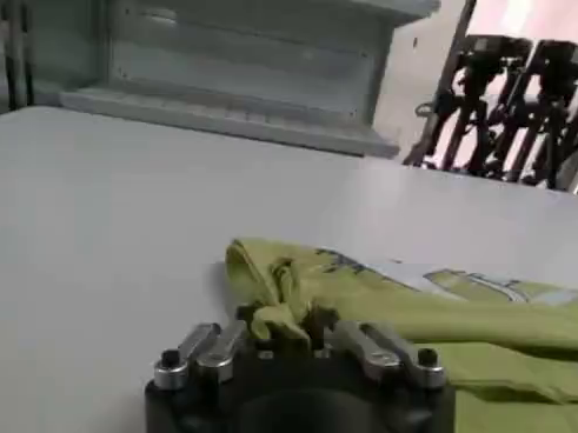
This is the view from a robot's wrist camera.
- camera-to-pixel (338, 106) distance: 5 feet
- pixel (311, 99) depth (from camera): 5 feet
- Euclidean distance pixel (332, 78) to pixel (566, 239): 3 feet
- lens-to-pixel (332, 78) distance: 4 feet
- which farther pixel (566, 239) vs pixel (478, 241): pixel (566, 239)
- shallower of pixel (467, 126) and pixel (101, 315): pixel (101, 315)
